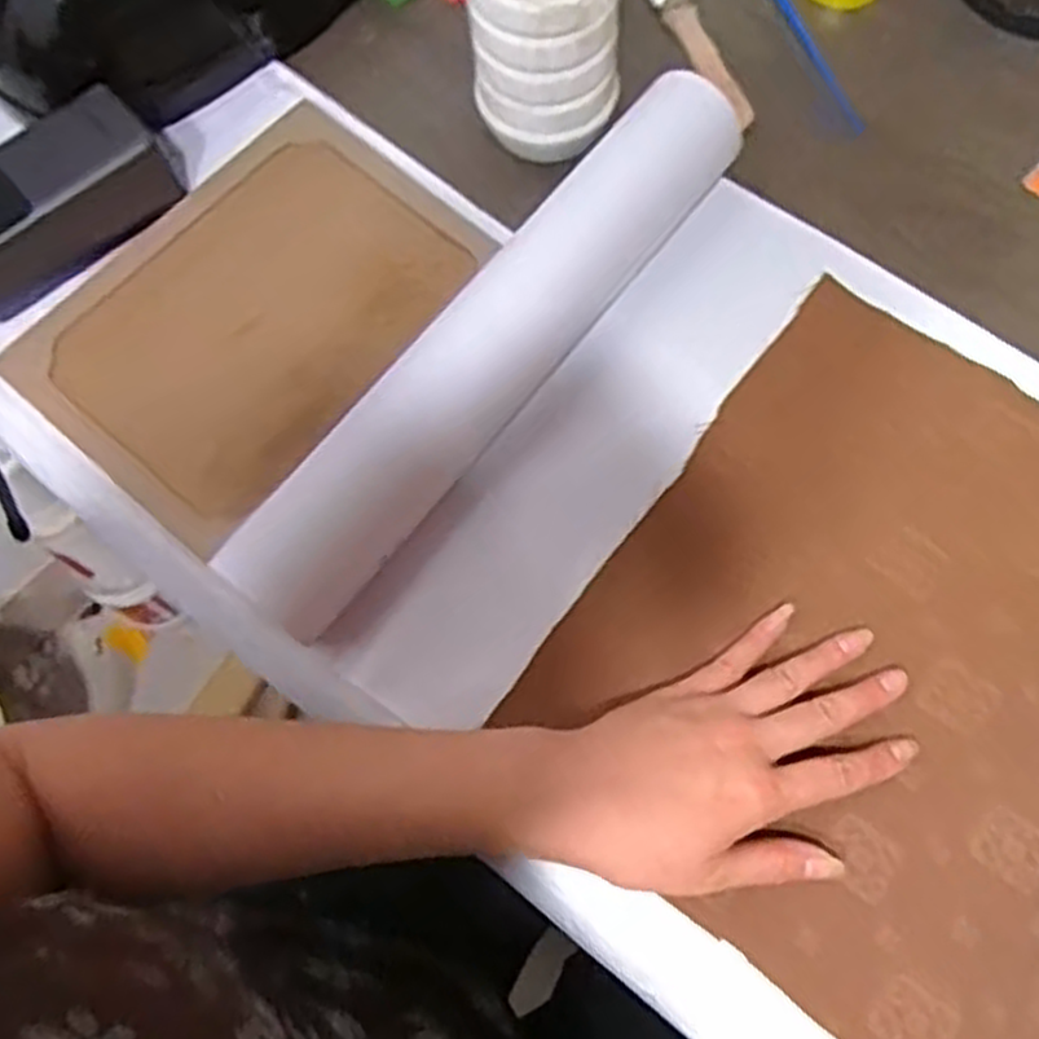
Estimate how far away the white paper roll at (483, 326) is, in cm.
49.4
